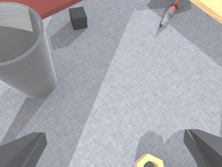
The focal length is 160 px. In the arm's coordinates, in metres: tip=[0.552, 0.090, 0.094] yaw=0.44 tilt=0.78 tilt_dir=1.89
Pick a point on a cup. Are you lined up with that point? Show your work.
Cup: at (17, 41)
Spot straight below the gripper: (103, 147)
Offset right in the picture: about -0.107 m
Offset up in the picture: about 0.117 m
Picture right, in the arm's axes = (cos(yaw), sin(yaw)) = (cos(0.44), sin(0.44)) = (0.905, 0.426)
Picture up, in the arm's axes = (-sin(yaw), cos(yaw)) = (-0.426, 0.905)
Move = offset right * picture right + offset up * picture up = -0.107 * (0.905, 0.426) + 0.117 * (-0.426, 0.905) = (-0.147, 0.060) m
New position = tip + move = (0.552, 0.090) + (-0.147, 0.060) = (0.405, 0.150) m
Distance to move = sqrt((-0.147)^2 + 0.060^2) = 0.159 m
Lined up (within 0.02 m)? 0.159 >= 0.02, so no
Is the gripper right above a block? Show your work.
Block: at (78, 18)
Spot straight below the gripper: (103, 147)
Offset right in the picture: about -0.044 m
Offset up in the picture: about 0.200 m
Picture right, in the arm's axes = (cos(yaw), sin(yaw)) = (cos(0.44), sin(0.44)) = (0.905, 0.426)
Picture up, in the arm's axes = (-sin(yaw), cos(yaw)) = (-0.426, 0.905)
Move = offset right * picture right + offset up * picture up = -0.044 * (0.905, 0.426) + 0.200 * (-0.426, 0.905) = (-0.125, 0.162) m
New position = tip + move = (0.552, 0.090) + (-0.125, 0.162) = (0.427, 0.252) m
Distance to move = sqrt((-0.125)^2 + 0.162^2) = 0.205 m
Lined up (within 0.02 m)? 0.205 >= 0.02, so no
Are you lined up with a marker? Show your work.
Marker: at (171, 11)
Spot straight below the gripper: (103, 147)
Offset right in the picture: about 0.131 m
Offset up in the picture: about 0.242 m
Picture right, in the arm's axes = (cos(yaw), sin(yaw)) = (cos(0.44), sin(0.44)) = (0.905, 0.426)
Picture up, in the arm's axes = (-sin(yaw), cos(yaw)) = (-0.426, 0.905)
Move = offset right * picture right + offset up * picture up = 0.131 * (0.905, 0.426) + 0.242 * (-0.426, 0.905) = (0.015, 0.275) m
New position = tip + move = (0.552, 0.090) + (0.015, 0.275) = (0.567, 0.365) m
Distance to move = sqrt(0.015^2 + 0.275^2) = 0.275 m
Lined up (within 0.02 m)? 0.275 >= 0.02, so no
